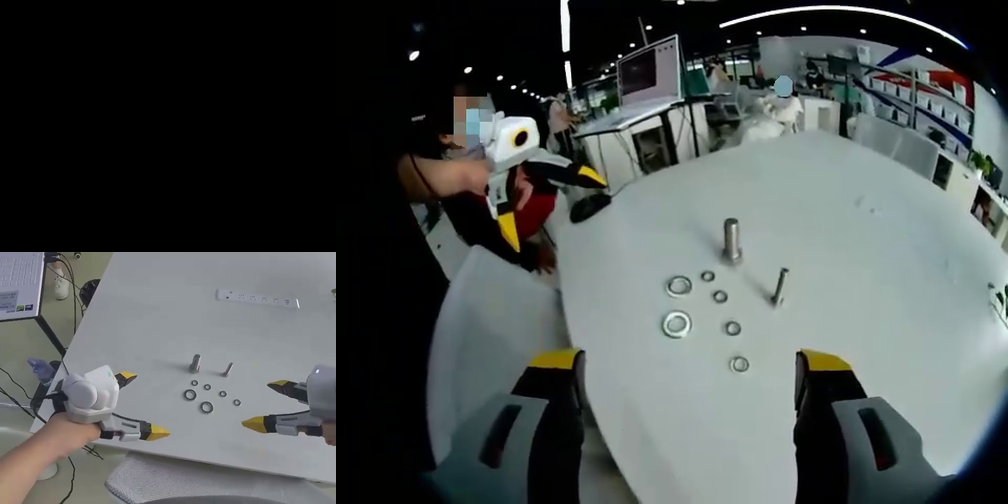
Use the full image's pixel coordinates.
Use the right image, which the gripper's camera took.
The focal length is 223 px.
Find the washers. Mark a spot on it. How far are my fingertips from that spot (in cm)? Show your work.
Where the fingertips would meet: at (686, 360), depth ≈ 12.5 cm
Washers: at (677, 324), depth ≈ 25.5 cm
Forward = object depth - fingertip depth = 25.5 - 12.5 = 13.0 cm
Right of the fingertips ≈ -0.7 cm
Down from the fingertips ≈ 1.7 cm
Distance = sqrt(forward^2 + right^2 + down^2) = sqrt(13.0^2 + (-0.7)^2 + 1.7^2) = 13.1 cm
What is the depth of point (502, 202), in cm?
19.4
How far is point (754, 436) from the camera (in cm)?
14.9
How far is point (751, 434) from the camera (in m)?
0.151
